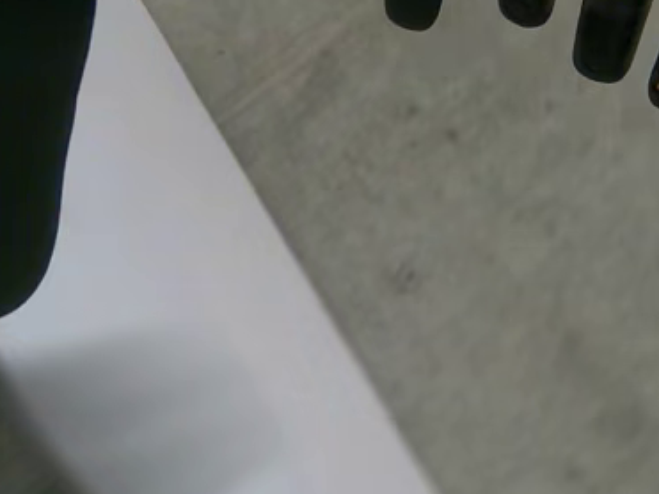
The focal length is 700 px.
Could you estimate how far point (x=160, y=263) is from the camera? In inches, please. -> 16.6 in
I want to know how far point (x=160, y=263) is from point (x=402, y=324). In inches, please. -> 9.0 in
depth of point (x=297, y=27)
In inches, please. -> 24.1 in
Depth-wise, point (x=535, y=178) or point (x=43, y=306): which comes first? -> point (x=43, y=306)
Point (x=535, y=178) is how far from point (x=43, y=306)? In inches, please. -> 14.5 in
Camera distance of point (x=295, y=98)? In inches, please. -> 24.2 in
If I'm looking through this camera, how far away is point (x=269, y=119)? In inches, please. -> 24.5 in
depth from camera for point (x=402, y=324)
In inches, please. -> 22.7 in
